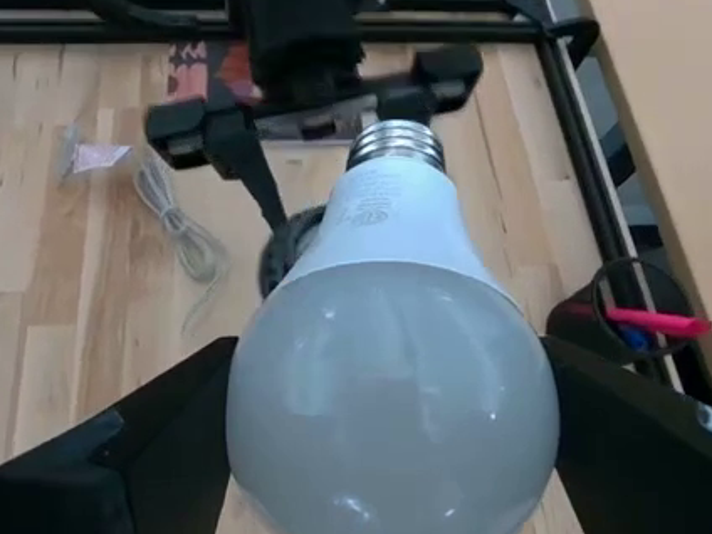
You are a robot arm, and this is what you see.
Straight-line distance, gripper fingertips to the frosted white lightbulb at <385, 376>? Around 3.7 centimetres.
